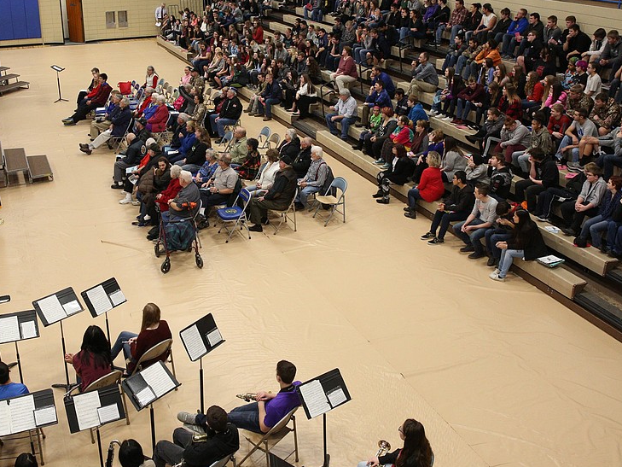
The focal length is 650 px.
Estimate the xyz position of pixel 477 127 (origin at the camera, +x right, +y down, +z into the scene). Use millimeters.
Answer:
(3096, -1987, 12364)

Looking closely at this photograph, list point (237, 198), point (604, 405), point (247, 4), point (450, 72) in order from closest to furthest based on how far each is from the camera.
point (604, 405), point (237, 198), point (450, 72), point (247, 4)

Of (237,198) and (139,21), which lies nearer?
(237,198)

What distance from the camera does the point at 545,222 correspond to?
9685 mm

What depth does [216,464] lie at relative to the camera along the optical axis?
530 centimetres

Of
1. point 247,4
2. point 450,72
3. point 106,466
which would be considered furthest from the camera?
point 247,4

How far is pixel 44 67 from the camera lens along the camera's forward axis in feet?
73.9

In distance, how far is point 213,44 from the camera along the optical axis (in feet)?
68.1

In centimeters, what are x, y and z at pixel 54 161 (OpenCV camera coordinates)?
(-538, -150, 1335)

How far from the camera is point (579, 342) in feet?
26.1

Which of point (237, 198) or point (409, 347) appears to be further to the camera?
point (237, 198)

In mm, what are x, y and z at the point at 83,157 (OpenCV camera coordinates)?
(-4871, -1621, 13647)

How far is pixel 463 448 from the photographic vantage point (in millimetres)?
6316

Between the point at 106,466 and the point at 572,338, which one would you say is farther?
the point at 572,338

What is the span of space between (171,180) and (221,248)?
134 cm

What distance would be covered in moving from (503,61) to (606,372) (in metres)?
7.79

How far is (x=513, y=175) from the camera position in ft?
35.0

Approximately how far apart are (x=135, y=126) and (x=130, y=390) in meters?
9.56

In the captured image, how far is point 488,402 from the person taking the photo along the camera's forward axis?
690cm

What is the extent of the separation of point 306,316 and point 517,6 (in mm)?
9763

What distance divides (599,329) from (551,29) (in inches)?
268

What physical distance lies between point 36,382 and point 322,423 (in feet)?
10.2

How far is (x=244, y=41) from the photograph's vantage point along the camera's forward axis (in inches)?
781
